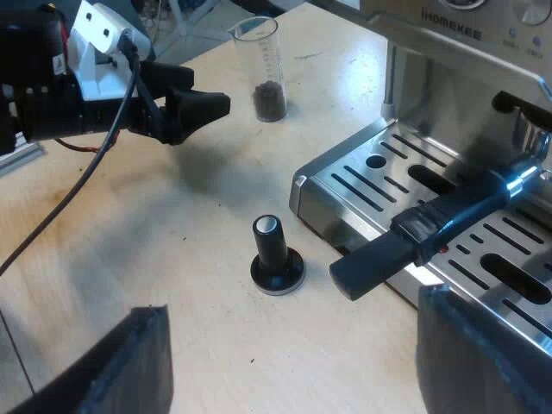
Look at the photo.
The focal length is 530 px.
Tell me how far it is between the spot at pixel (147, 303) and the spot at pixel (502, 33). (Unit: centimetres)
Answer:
37.5 centimetres
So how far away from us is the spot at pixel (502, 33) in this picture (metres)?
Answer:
0.249 metres
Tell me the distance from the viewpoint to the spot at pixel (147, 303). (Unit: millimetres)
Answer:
494 millimetres
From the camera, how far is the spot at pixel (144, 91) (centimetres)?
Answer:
48.6 centimetres
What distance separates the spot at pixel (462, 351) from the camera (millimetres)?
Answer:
94 millimetres
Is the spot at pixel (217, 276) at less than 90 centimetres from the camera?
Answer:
yes
